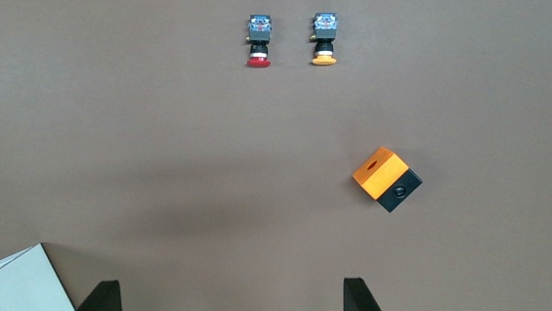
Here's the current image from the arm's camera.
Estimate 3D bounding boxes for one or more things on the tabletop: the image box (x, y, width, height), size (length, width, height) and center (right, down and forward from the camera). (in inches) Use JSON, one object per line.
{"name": "yellow push button switch", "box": [353, 147, 56, 53], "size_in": [2.7, 1.5, 3.0], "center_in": [6.5, 1.0, 24.8]}
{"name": "orange and black block", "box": [353, 147, 69, 65], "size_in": [3.0, 2.8, 3.0], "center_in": [6.9, 1.3, 24.8]}

